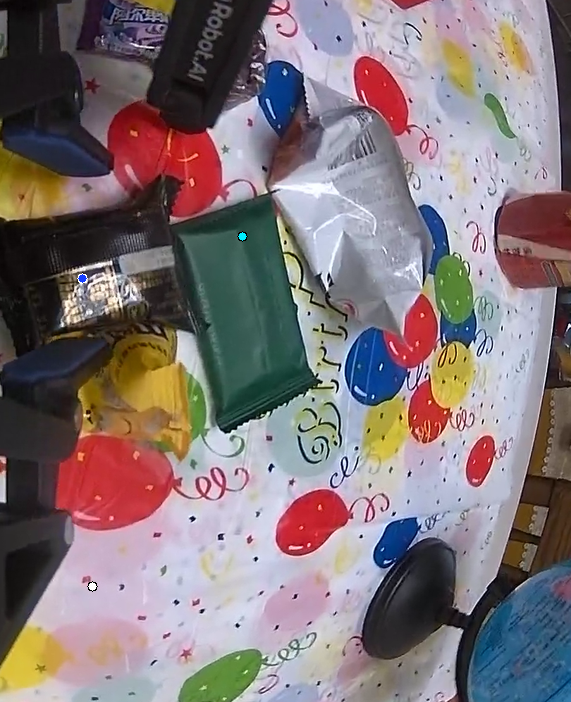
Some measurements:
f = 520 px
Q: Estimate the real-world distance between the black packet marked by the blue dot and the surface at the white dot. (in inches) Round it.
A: 5 inches
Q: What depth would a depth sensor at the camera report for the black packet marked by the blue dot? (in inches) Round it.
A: 6 inches
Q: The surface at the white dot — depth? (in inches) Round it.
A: 7 inches
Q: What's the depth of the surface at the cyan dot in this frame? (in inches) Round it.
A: 8 inches
